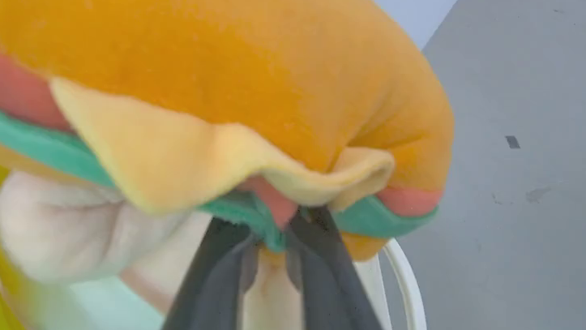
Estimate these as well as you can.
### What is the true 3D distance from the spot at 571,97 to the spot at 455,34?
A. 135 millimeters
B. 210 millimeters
B

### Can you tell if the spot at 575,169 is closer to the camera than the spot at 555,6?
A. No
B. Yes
B

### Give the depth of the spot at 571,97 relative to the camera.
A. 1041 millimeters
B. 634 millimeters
B

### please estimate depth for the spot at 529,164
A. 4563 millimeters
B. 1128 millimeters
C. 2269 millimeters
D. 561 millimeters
D

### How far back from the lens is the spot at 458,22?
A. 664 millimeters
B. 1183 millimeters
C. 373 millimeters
A

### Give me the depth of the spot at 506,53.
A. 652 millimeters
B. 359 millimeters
A

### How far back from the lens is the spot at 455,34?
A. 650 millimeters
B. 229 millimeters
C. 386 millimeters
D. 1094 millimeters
A

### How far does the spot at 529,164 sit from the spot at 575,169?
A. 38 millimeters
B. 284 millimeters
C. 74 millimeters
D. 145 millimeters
C

